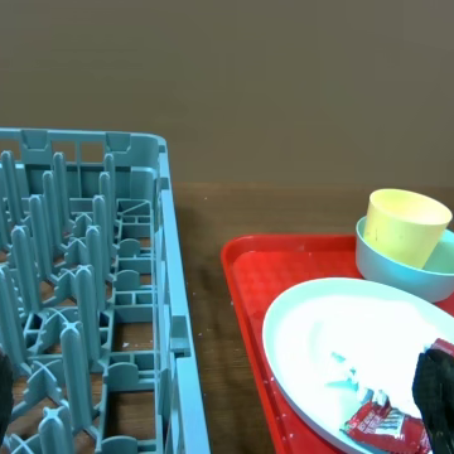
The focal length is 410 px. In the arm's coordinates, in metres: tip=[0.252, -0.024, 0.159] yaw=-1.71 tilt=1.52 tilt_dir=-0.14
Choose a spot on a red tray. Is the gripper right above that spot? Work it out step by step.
Red tray: pixel (244, 273)
Where the gripper would land: below the image
Offset right in the image ≈ 0.047 m
Offset up in the image ≈ 0.286 m
Image right, in the arm's axes = (cos(yaw), sin(yaw)) = (cos(-1.71), sin(-1.71)) = (-0.139, -0.990)
Image up, in the arm's axes = (-sin(yaw), cos(yaw)) = (0.990, -0.139)
Move = offset right × image right + offset up × image up = 0.047 × (-0.139, -0.990) + 0.286 × (0.990, -0.139) = (0.277, -0.086) m
Goal = tip + move = (0.252, -0.024) + (0.277, -0.086) = (0.529, -0.110) m
Distance to move = √(0.277² + (-0.086)²) = 0.290 m
Lined up (within 0.02 m)? 0.290 ≥ 0.02, so no
